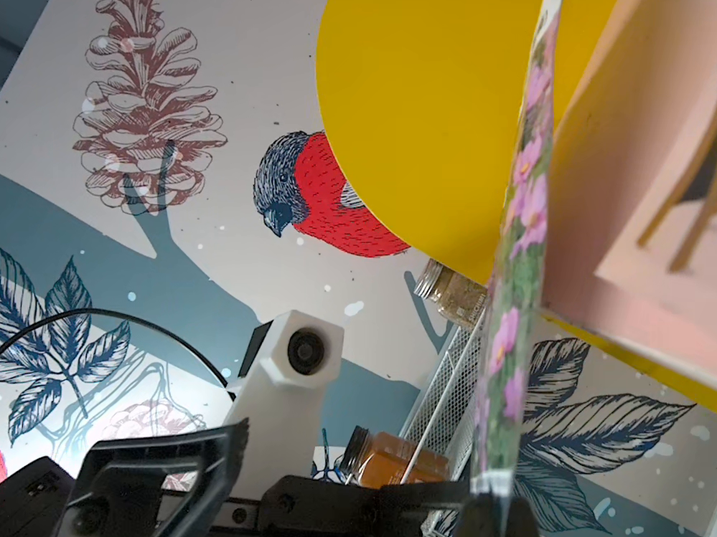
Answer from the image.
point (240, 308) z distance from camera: 63.3 cm
